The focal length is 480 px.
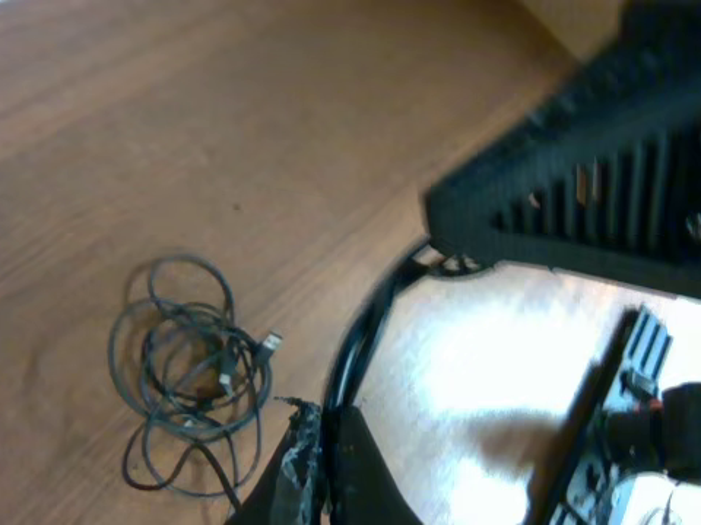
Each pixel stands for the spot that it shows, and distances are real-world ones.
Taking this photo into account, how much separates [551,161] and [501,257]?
0.086 feet

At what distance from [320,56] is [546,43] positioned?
43.9 centimetres

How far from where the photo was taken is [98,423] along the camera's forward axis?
1.176 ft

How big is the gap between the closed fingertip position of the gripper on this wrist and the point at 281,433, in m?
0.339

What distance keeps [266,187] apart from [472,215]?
0.401 meters

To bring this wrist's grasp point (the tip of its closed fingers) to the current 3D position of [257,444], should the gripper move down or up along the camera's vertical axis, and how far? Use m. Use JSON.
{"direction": "down", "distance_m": 0.120}

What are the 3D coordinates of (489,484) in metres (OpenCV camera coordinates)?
(0.138, 0.220, 0.469)

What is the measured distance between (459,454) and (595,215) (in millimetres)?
410

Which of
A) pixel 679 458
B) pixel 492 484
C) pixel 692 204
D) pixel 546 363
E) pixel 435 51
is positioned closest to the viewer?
pixel 692 204

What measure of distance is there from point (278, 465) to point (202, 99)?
1.645 feet

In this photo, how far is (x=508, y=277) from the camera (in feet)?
1.893

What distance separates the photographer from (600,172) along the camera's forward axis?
0.350 ft

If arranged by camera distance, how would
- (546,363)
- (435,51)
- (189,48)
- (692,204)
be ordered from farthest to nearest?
1. (435,51)
2. (546,363)
3. (189,48)
4. (692,204)

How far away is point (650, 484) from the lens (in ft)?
1.816

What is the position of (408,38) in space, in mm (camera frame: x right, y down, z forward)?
(81, -316, 668)

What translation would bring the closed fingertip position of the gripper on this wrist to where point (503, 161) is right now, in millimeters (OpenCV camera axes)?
(38, -57, 12)

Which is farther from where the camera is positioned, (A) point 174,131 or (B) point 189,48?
(B) point 189,48

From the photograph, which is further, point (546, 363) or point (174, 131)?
point (546, 363)

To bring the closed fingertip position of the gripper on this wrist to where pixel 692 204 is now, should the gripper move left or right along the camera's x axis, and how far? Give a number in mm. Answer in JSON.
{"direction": "right", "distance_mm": 81}

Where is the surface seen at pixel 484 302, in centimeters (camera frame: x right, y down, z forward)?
(15.3, 4.6, 54.9)

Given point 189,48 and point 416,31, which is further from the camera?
point 416,31

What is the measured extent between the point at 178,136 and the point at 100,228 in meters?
0.125

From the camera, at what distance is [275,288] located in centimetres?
45.5

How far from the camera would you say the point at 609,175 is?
0.351 ft

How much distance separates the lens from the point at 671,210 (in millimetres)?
110

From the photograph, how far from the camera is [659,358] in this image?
599 millimetres

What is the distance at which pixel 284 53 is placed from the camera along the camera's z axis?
56.9 cm
